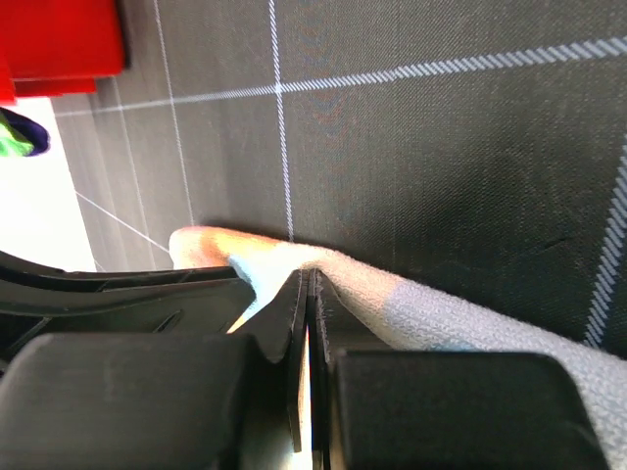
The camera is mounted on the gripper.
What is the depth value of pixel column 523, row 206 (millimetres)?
88

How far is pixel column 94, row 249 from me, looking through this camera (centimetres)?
56.5

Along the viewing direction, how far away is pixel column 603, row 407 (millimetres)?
76

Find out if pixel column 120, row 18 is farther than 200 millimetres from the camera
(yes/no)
yes

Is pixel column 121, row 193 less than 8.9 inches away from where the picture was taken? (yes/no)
no

